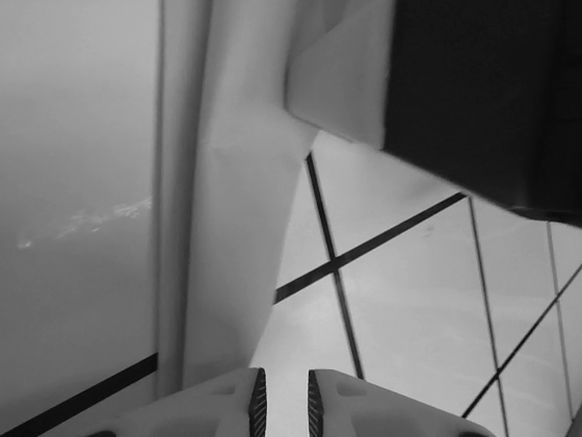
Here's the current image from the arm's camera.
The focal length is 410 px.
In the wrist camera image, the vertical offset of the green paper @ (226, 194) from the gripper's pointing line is 1.4 inches up.
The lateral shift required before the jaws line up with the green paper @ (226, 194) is 0.6 inches to the left.
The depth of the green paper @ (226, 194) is 4.3 inches.
